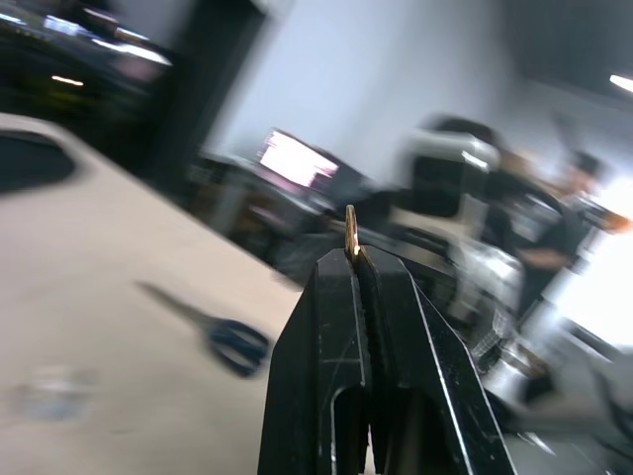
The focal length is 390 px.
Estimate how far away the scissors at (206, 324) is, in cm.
43.7
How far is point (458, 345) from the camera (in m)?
0.06
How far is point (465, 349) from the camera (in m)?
0.06
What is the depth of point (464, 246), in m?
0.21
